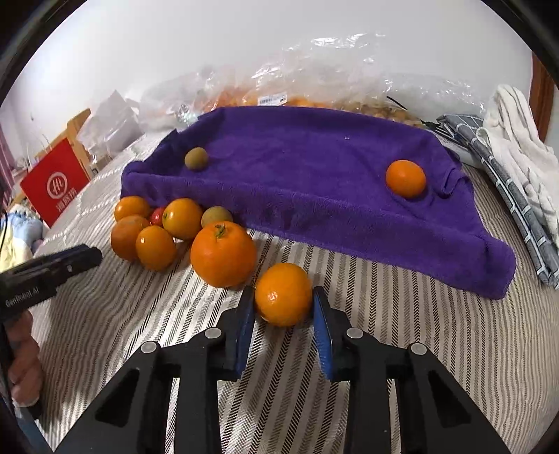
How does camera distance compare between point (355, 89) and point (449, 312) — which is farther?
point (355, 89)

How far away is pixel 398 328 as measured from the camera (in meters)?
0.109

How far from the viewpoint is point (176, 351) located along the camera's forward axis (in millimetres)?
68

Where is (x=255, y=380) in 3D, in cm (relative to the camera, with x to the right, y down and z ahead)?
(-1.5, 7.6, 9.6)

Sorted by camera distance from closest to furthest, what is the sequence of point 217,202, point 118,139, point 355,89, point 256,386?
point 256,386, point 217,202, point 355,89, point 118,139

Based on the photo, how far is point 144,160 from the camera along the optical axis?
192 millimetres

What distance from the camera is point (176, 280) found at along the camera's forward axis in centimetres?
14.1

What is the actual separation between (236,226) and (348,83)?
1.100 ft

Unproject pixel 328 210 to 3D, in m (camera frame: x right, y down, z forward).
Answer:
(0.027, -0.017, 0.129)

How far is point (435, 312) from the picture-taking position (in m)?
0.111

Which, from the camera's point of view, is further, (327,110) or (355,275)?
(327,110)

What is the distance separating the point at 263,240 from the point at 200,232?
2.00 inches

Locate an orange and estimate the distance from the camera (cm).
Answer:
(283, 294), 10.3 cm

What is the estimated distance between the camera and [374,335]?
0.108 meters

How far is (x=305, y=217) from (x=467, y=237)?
113 millimetres

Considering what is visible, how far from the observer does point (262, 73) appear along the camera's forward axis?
0.332 metres

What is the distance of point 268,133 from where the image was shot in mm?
276

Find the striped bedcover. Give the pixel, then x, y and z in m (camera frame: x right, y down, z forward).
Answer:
(402, 314), at (0.075, 0.049, 0.115)

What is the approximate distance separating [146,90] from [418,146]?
70.7 centimetres
